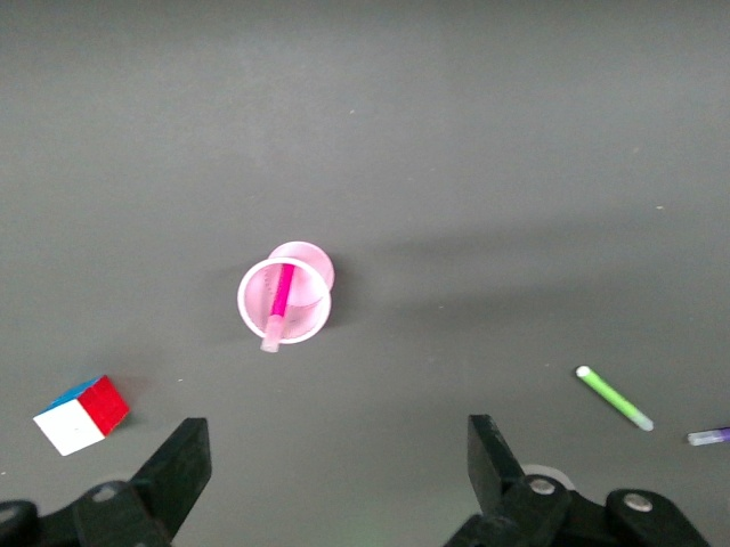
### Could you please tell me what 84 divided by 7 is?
It is 12

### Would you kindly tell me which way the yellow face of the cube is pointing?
No yellow face is visible on the cube; the faces in view are white, red and blue.

### distance camera the colour cube @ (82, 415)
About 20.3 inches

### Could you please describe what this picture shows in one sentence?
A grey surface holds a pink cup with a pink marker in it, a cube with coloured faces, and a green and a purple marker, with black gripper parts at the bottom edge.

### Let me check the distance from pixel (683, 414) to pixel (76, 82).
About 32.9 inches

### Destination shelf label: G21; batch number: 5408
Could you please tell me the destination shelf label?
The destination shelf label is G21.

### Can you estimate how far pixel (331, 517) is from the colour cube @ (82, 415)?
About 14.0 inches

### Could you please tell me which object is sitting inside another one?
The pink marker, in the cup

